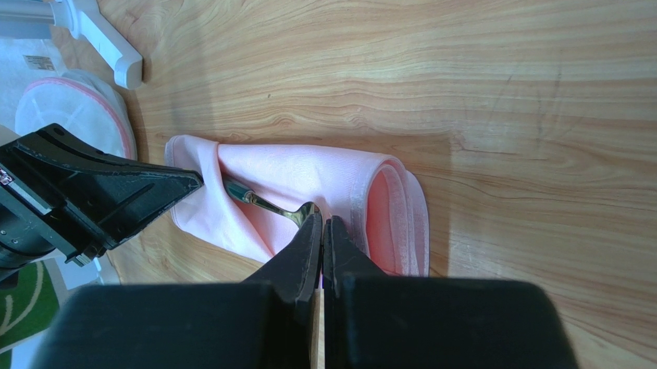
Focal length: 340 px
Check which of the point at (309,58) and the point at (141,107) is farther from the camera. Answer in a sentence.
The point at (141,107) sits farther back.
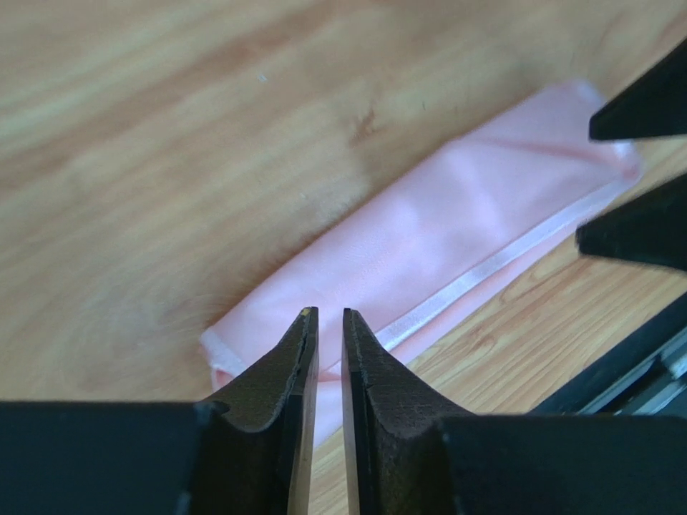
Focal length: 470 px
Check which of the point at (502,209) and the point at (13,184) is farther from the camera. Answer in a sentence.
The point at (502,209) sits farther back.
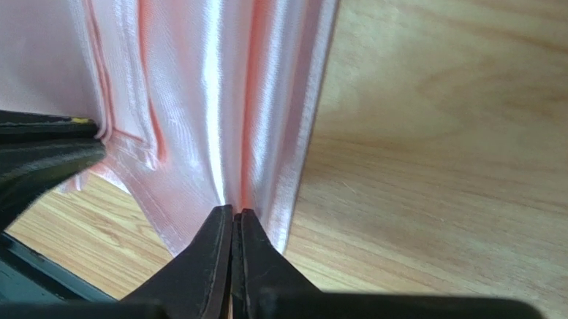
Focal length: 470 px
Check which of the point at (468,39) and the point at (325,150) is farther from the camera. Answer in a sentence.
The point at (325,150) sits farther back.
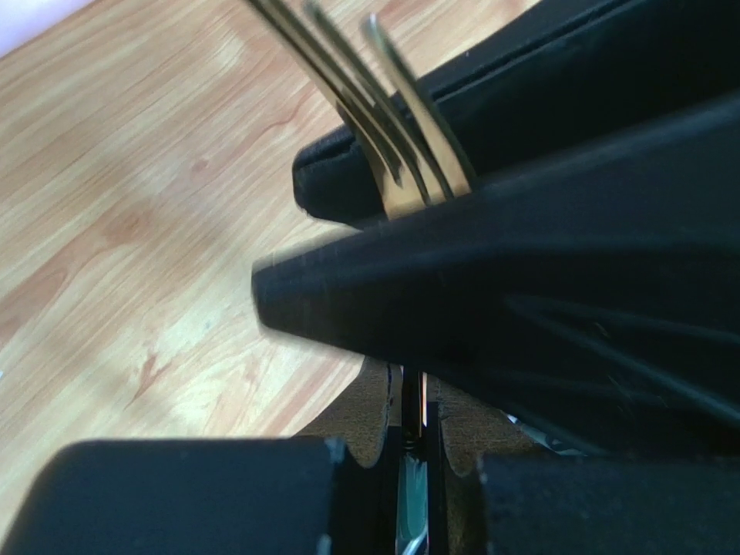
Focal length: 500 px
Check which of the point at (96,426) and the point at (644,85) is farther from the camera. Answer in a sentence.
The point at (96,426) sits farther back.
